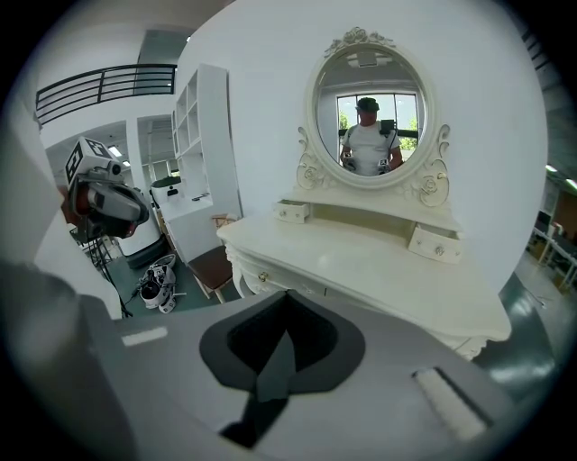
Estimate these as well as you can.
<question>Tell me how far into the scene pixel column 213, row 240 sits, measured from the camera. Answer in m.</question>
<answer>Roughly 1.112 m from the viewpoint.</answer>
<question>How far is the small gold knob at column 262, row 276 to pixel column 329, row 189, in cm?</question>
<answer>My estimate is 48.2 cm.</answer>
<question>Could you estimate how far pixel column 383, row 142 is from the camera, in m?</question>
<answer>Roughly 0.432 m.</answer>
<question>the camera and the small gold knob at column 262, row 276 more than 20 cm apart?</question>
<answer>Yes</answer>
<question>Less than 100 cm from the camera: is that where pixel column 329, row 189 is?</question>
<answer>Yes</answer>
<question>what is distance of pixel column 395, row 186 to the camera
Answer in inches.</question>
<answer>17.3 in or so.</answer>
